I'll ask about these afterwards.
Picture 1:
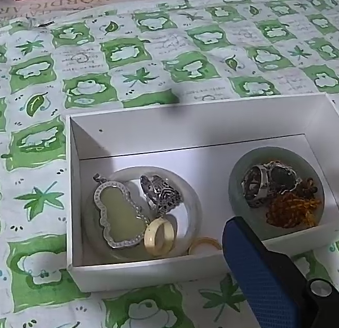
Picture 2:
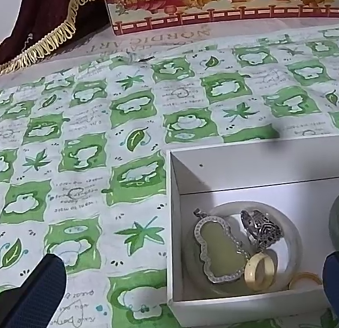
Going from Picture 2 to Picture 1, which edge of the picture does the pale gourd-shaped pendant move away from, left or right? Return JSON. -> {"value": "right"}
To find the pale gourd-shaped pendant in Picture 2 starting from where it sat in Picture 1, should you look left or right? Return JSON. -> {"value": "right"}
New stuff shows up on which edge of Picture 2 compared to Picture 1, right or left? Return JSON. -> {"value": "left"}
